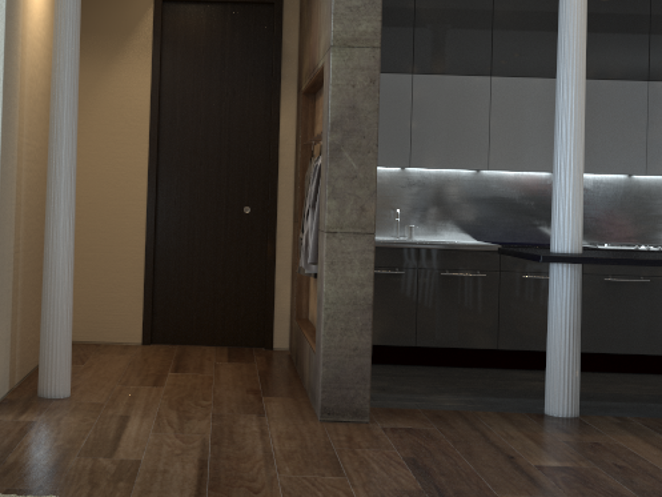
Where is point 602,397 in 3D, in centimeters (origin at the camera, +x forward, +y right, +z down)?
(782, 171, 94)

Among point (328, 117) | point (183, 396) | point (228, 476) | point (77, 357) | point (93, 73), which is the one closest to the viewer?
point (228, 476)

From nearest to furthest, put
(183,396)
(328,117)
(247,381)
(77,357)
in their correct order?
1. (328,117)
2. (183,396)
3. (247,381)
4. (77,357)

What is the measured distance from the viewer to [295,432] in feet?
20.2

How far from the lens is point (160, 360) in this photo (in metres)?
8.51

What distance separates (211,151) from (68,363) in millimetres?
2992

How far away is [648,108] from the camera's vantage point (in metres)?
9.33

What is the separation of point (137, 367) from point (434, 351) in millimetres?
2205

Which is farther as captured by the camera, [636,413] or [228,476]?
[636,413]

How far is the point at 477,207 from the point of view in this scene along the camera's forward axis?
961 centimetres

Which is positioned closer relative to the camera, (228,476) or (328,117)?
(228,476)

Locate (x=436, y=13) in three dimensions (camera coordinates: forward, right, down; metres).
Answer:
(9.15, 0.81, -1.81)

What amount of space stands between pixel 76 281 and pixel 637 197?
4505mm

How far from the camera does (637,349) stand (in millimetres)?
8962

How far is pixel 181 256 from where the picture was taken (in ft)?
30.8

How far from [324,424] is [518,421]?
1.14 metres

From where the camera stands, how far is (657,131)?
30.6 ft

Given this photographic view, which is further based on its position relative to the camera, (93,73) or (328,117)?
(93,73)

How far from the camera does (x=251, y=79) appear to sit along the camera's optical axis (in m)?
9.37

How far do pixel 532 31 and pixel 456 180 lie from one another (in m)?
1.30

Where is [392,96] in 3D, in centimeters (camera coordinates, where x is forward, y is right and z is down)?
(914, 47, -117)

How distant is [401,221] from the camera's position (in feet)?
31.4

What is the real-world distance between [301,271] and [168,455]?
9.53ft
